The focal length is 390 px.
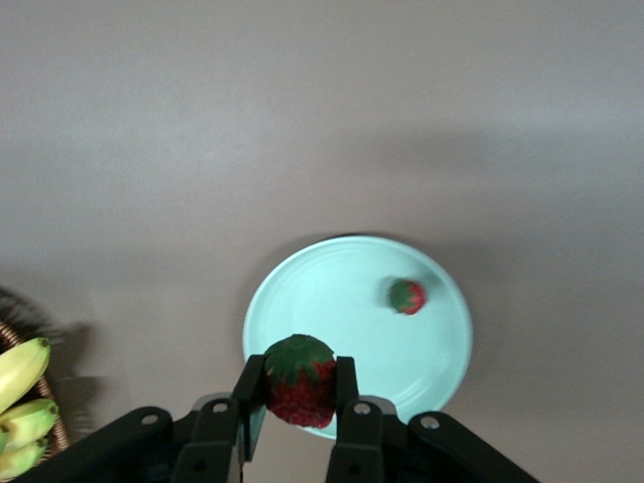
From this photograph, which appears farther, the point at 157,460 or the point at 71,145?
the point at 71,145

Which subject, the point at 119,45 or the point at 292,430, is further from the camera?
the point at 292,430

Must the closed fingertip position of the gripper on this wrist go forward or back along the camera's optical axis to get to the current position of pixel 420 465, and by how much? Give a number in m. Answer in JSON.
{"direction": "back", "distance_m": 0.060}

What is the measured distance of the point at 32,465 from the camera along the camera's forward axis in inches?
14.42

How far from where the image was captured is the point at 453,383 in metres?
0.352

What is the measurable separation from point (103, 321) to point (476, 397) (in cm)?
37.1

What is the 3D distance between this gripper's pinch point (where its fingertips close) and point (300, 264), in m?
0.182

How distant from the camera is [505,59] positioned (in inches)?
12.13

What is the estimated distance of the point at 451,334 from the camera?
1.150ft

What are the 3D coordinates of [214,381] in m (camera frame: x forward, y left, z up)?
(0.386, 0.109, -0.135)

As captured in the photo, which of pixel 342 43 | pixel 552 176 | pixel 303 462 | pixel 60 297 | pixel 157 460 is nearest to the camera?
pixel 157 460

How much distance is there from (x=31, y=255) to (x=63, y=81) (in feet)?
0.524

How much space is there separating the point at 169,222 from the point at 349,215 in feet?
0.527

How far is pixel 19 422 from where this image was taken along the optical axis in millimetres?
330

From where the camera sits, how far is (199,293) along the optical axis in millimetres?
363

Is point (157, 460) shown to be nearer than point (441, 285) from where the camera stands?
Yes

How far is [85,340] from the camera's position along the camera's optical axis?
0.378 meters

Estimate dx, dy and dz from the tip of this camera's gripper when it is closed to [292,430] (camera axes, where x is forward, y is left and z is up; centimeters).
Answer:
(23.2, 2.3, -12.6)

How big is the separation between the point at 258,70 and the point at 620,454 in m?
0.507

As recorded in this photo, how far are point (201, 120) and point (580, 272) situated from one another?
0.358 metres

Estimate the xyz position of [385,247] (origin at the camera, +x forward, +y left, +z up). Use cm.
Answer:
(32.9, -5.1, -0.1)

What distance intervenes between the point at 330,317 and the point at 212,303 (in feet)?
0.364

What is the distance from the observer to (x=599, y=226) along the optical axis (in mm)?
338

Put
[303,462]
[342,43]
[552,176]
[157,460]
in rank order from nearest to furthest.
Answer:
[157,460], [342,43], [552,176], [303,462]

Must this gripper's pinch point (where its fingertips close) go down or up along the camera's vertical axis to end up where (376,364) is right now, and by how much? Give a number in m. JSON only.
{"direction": "down", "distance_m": 0.050}

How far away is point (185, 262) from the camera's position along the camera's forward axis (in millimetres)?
356

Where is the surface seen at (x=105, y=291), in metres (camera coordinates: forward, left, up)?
(0.365, 0.207, -0.043)
